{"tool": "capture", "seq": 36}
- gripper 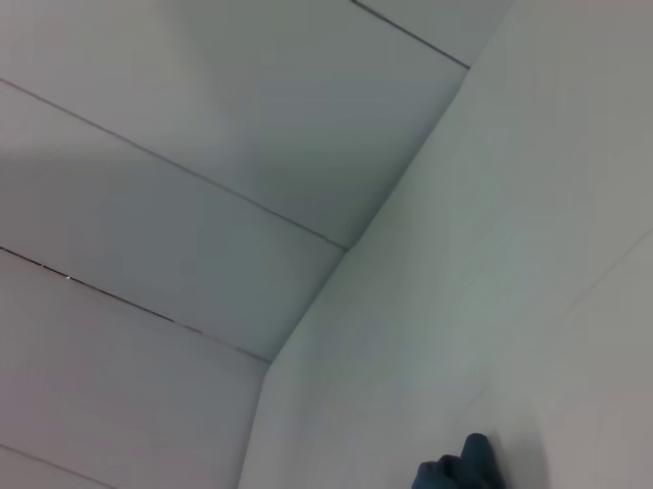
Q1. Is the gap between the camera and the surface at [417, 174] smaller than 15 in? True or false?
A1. False.

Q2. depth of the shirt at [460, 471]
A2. The shirt at [460, 471] sits 16.7 in from the camera.

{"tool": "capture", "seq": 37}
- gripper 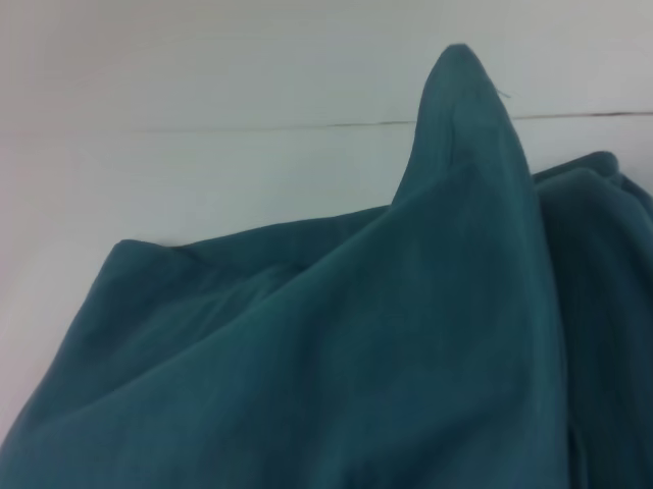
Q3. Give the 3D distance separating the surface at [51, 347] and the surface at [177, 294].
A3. The Euclidean distance from the surface at [51, 347] to the surface at [177, 294] measures 3.1 in.

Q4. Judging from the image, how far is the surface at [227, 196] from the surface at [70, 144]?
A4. The surface at [70, 144] lies at a distance from the surface at [227, 196] of about 6.7 in.

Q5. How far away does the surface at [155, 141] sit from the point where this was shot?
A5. Along the camera's viewing axis, the surface at [155, 141] is 16.6 in out.

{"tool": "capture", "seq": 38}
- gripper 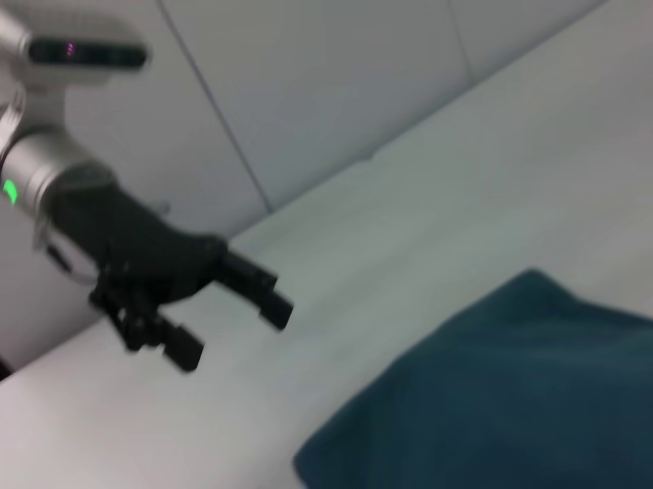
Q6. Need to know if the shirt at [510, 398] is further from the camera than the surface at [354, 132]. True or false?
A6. False.

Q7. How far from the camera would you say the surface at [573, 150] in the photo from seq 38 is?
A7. The camera is separated from the surface at [573, 150] in the photo from seq 38 by 25.7 in.

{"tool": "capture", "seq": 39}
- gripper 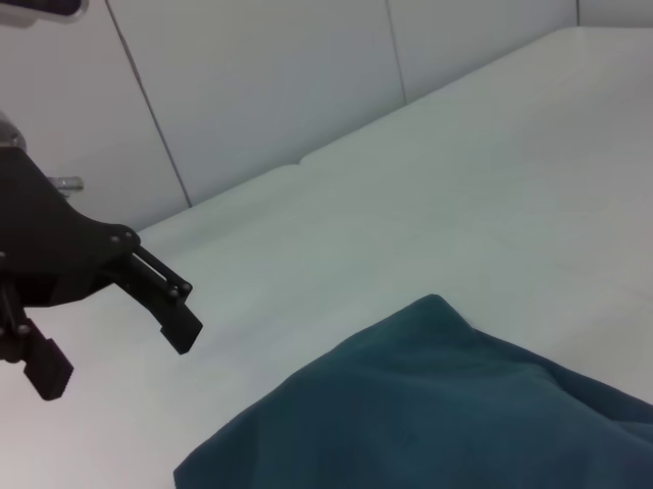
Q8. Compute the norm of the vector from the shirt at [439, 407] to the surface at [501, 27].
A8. Straight-line distance, the shirt at [439, 407] to the surface at [501, 27]: 31.8 in.

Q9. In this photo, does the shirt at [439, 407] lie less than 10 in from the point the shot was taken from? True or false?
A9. False.

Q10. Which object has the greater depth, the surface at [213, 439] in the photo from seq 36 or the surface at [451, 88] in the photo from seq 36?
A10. For the surface at [213, 439] in the photo from seq 36 versus the surface at [451, 88] in the photo from seq 36, the deeper object is the surface at [213, 439] in the photo from seq 36.

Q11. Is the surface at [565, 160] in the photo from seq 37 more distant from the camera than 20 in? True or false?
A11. False.

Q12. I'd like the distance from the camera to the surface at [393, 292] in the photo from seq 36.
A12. The distance between the lens and the surface at [393, 292] in the photo from seq 36 is 32.6 in.

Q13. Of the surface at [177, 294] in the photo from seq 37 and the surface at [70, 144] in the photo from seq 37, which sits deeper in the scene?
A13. As for the surface at [177, 294] in the photo from seq 37 and the surface at [70, 144] in the photo from seq 37, the farther away is the surface at [70, 144] in the photo from seq 37.

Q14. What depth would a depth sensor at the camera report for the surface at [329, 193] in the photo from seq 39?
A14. The distance between the lens and the surface at [329, 193] in the photo from seq 39 is 30.4 in.

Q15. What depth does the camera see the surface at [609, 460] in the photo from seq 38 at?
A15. Along the camera's viewing axis, the surface at [609, 460] in the photo from seq 38 is 13.3 in out.

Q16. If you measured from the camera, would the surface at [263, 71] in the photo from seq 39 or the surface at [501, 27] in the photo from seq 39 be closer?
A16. Of the two, the surface at [263, 71] in the photo from seq 39 and the surface at [501, 27] in the photo from seq 39, the one nearest the camera is the surface at [263, 71] in the photo from seq 39.

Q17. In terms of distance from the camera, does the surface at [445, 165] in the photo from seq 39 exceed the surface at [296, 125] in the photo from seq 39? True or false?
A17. False.

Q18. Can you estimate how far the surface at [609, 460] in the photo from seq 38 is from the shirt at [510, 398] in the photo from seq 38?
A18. Taking depth into account, the shirt at [510, 398] in the photo from seq 38 and the surface at [609, 460] in the photo from seq 38 are 3.0 in apart.

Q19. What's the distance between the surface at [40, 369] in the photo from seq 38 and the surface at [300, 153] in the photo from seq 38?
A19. Taking depth into account, the surface at [40, 369] in the photo from seq 38 and the surface at [300, 153] in the photo from seq 38 are 17.4 in apart.

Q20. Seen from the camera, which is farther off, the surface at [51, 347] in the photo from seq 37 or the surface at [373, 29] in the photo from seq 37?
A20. For the surface at [51, 347] in the photo from seq 37 versus the surface at [373, 29] in the photo from seq 37, the deeper object is the surface at [373, 29] in the photo from seq 37.

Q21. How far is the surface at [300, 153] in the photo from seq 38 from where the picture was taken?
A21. The surface at [300, 153] in the photo from seq 38 has a depth from the camera of 35.2 in.

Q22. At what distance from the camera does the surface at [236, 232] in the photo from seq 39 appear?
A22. Along the camera's viewing axis, the surface at [236, 232] in the photo from seq 39 is 29.6 in out.

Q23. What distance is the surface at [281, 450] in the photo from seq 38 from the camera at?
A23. The camera is separated from the surface at [281, 450] in the photo from seq 38 by 18.2 in.

